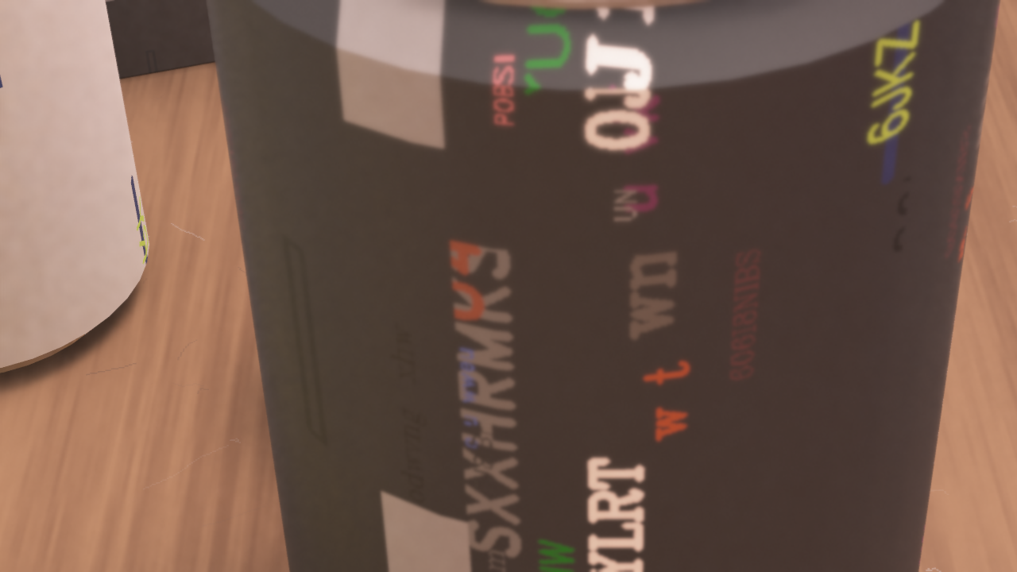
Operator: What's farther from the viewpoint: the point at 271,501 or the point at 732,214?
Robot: The point at 271,501
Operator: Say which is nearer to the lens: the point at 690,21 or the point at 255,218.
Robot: The point at 690,21
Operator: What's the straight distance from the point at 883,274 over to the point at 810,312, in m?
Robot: About 0.010 m
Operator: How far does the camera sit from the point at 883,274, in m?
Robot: About 0.201 m
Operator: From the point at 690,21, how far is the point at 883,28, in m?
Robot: About 0.019 m
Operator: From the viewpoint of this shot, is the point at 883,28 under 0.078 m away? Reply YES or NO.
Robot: NO
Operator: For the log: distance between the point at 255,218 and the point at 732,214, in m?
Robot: About 0.056 m
